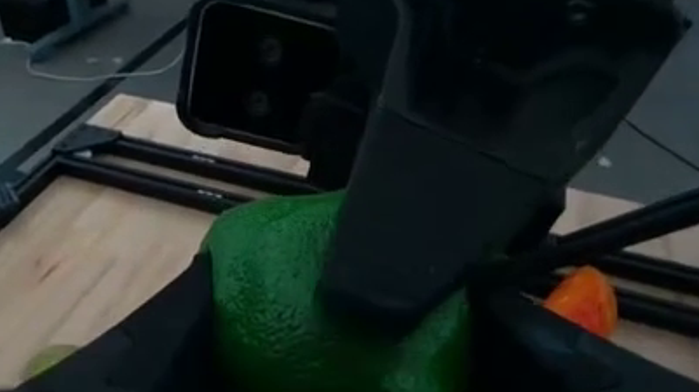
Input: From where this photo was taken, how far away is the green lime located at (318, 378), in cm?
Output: about 8.0 centimeters
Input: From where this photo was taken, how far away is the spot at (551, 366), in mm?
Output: about 70 millimeters
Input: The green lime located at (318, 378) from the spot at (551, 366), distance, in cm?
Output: about 3.1 centimeters
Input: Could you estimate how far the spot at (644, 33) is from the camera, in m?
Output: about 0.104 meters
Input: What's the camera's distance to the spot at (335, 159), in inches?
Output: about 6.6 inches
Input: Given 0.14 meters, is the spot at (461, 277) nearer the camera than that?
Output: yep
